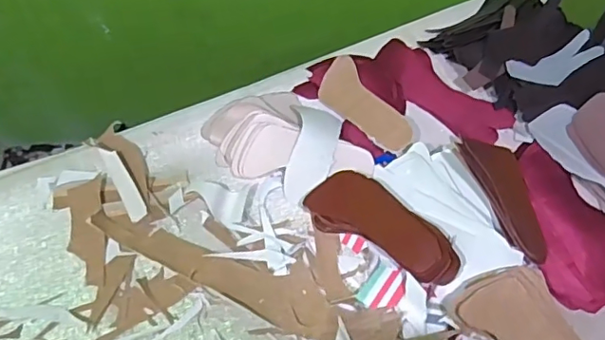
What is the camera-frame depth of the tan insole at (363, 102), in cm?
77.9
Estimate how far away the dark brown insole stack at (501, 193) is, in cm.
70.0
